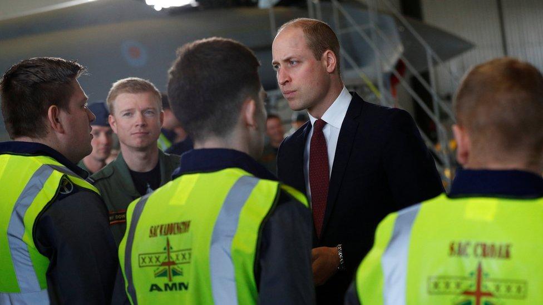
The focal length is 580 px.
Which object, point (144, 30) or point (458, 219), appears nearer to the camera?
point (458, 219)

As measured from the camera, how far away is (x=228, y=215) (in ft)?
5.06

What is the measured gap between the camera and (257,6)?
331 inches

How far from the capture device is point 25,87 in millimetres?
2160

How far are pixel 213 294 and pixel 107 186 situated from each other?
169cm

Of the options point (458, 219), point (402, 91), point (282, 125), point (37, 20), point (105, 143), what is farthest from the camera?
point (402, 91)

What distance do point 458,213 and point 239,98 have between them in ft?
2.27

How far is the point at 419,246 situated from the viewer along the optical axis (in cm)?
132

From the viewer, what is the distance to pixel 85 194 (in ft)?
6.73

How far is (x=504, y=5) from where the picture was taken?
65.4 ft

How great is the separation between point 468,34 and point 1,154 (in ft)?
64.5

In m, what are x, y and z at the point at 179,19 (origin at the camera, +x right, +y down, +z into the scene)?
(-1.21, -1.75, 7.60)

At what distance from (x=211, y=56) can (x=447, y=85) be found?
62.3 ft

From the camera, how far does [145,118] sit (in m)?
3.15

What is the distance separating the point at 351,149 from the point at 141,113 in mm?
1326

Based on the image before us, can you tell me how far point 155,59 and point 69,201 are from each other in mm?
5362

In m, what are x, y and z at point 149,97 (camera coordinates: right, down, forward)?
(-0.68, -0.31, 3.21)

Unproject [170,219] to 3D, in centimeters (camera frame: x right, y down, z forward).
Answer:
(-28, 19, 162)

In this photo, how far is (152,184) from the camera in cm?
319

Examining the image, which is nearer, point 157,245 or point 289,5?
point 157,245

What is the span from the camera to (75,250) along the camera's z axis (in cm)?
196

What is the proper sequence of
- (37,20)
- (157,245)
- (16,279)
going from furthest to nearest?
(37,20), (16,279), (157,245)

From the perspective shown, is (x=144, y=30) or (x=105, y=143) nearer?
(x=105, y=143)
